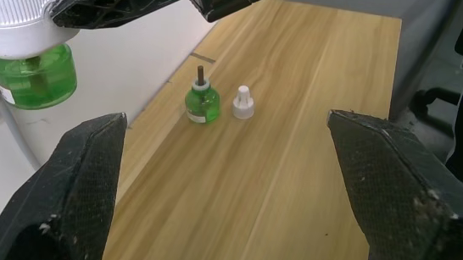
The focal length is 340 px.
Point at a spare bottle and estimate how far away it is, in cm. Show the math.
Position in the image: (202, 99)
Opposite edges: (202, 65), (202, 123)
Span in pixels = 123 − 65 = 58 px
Physical span ≈ 7.1 cm
Depth = focal length × physical span / span in pixels = 340 × 7.1 / 58 = 41.6 cm
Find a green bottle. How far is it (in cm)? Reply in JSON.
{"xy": [35, 80], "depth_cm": 18.2}
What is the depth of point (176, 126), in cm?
41.5
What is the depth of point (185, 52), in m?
0.511
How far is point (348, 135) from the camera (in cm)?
8.8
